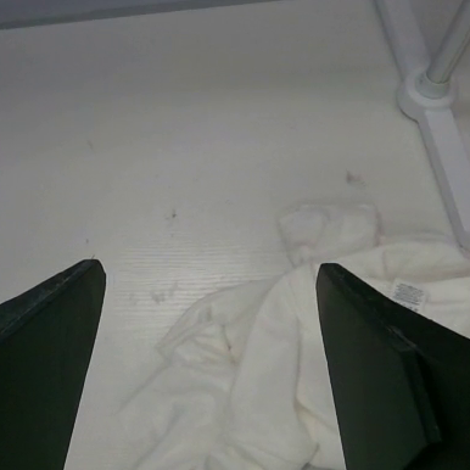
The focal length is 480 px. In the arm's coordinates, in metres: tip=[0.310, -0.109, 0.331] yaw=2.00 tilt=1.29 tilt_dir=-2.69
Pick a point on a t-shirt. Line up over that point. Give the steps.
T-shirt: pixel (267, 368)
Spot straight below the gripper: (241, 366)
Error right in the image ≈ 0.021 m
Error up in the image ≈ -0.002 m
Image right, in the arm's axes = (cos(yaw), sin(yaw)) = (cos(2.00), sin(2.00)) = (-0.416, 0.909)
Image up, in the arm's axes = (-sin(yaw), cos(yaw)) = (-0.909, -0.416)
Move = error right * image right + error up * image up = 0.021 * (-0.416, 0.909) + (-0.002) * (-0.909, -0.416) = (-0.007, 0.020) m
New position = tip + move = (0.310, -0.109) + (-0.007, 0.020) = (0.303, -0.089) m
Distance to move = sqrt((-0.007)^2 + 0.020^2) = 0.021 m
Lined up to begin with (within 0.02 m)? 0.021 >= 0.02, so no
